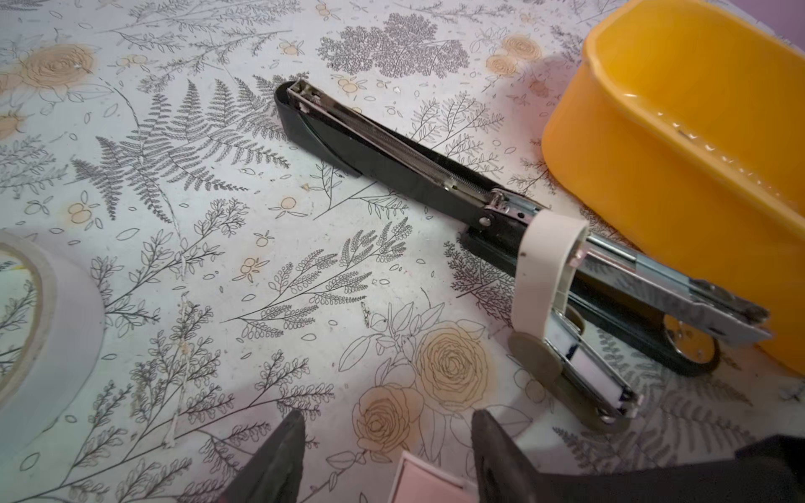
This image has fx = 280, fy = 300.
How far must I translate sideways so my jaws align with the yellow tray seen at (653, 130)?
[a] 12.9 centimeters to the left [b] 12.9 centimeters to the right

[b]

How would the gripper need to translate, in its own coordinates, for its tips to touch the black stapler seen at (392, 152)?
[a] 0.3 centimeters to the right, then 6.8 centimeters up, then 10.9 centimeters forward [b] 0.3 centimeters to the right, then 6.8 centimeters down, then 10.9 centimeters forward

[a]

Would you say the end effector should go up or down, in its camera view, to point directly at the yellow tray seen at (653, 130)?
[a] down [b] up

[b]

How much does the wrist need to advance for the fingertips to be even with the yellow tray seen at (653, 130)?
[a] 37.0 centimeters [b] 17.8 centimeters [c] 8.6 centimeters [d] 4.1 centimeters

[c]

